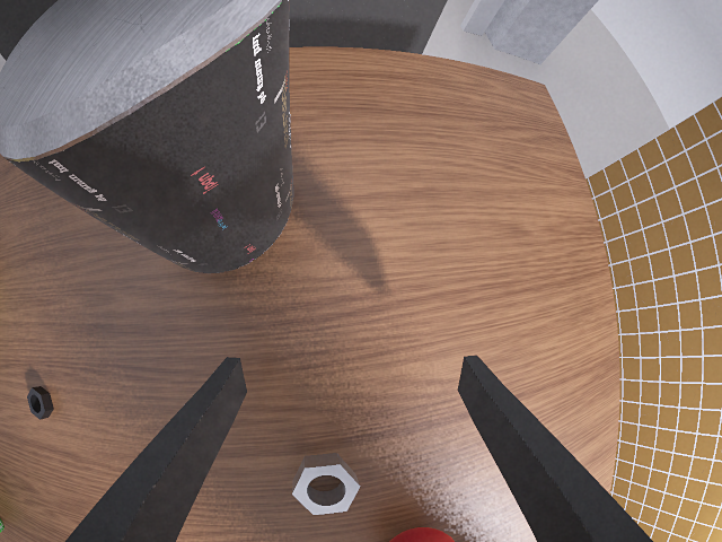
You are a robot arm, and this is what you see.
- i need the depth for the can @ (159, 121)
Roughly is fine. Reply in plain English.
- Somewhere near 3 cm.
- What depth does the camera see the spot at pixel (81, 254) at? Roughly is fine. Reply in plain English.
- Approximately 11 cm.
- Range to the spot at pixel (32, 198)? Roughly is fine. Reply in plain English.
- The spot at pixel (32, 198) sits about 11 cm away.
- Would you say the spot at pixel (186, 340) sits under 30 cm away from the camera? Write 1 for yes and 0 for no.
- 1
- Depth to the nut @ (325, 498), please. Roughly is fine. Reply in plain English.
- Approximately 11 cm.
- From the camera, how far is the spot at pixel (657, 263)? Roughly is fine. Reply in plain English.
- Roughly 31 cm.
